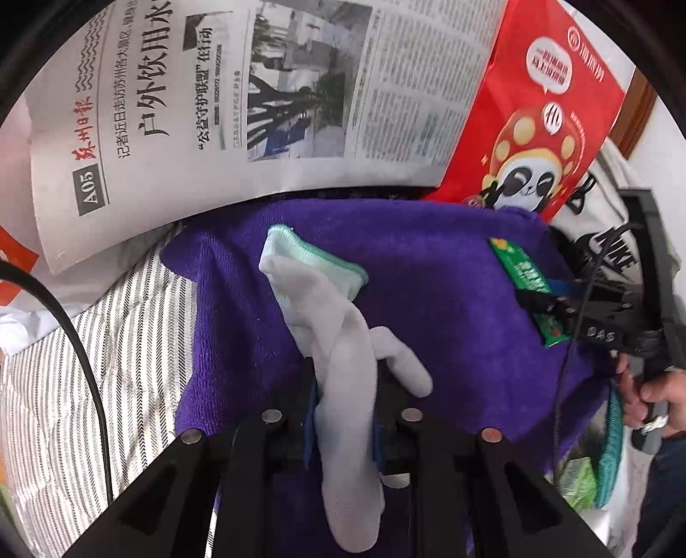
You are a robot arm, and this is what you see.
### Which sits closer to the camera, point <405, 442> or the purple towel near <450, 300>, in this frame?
point <405, 442>

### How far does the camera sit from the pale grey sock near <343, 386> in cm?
9.6

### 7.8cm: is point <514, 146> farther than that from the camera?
Yes

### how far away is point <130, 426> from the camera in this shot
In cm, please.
10.2

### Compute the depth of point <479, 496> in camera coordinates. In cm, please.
4.8

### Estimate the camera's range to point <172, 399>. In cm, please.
11.9

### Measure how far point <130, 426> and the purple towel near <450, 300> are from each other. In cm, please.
23.0

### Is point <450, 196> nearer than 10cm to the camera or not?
No

